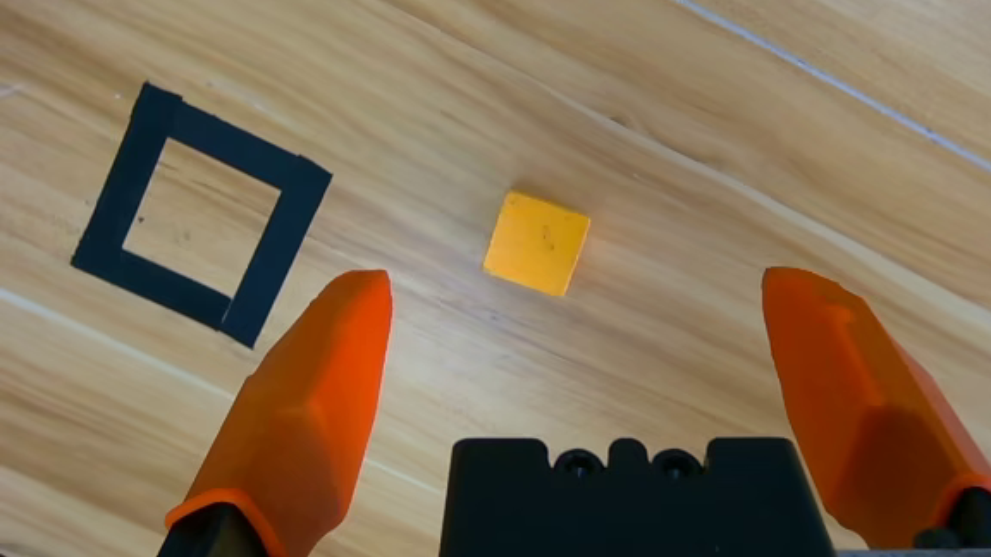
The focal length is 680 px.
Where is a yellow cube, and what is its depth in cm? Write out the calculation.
Position in the image: (537, 241)
Endpoints: (522, 285), (549, 203)
Size in pixels = √((549 - 522)² + (285 - 203)²) = 86 px
Real size ≈ 3.9 cm
Distance = focal length · real size / size in pixels = 680 · 3.9 / 86 = 30.8 cm
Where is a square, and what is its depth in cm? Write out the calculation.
Position in the image: (162, 116)
Endpoints: (109, 173), (293, 258)
Size in pixels = √((293 - 109)² + (258 - 173)²) = 203 px
Real size ≈ 10.1 cm
Distance = focal length · real size / size in pixels = 680 · 10.1 / 203 = 33.8 cm
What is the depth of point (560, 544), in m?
0.070
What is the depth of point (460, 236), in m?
0.346
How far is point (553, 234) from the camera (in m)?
0.307
